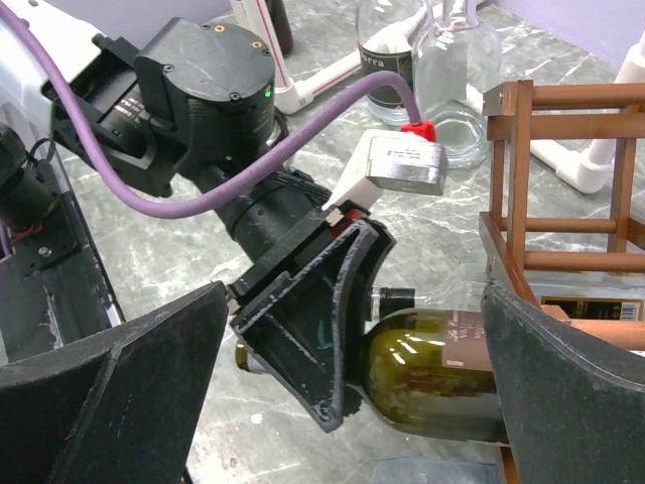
Depth of the surface at (184, 144) minus depth of the surface at (165, 439)?
Around 15.8 cm

How far away from the viewer does the surface at (380, 52) sit?
Around 49.6 cm

Which of the surface at (176, 61) and the surface at (106, 107) is at the front, depth-wise?
The surface at (176, 61)

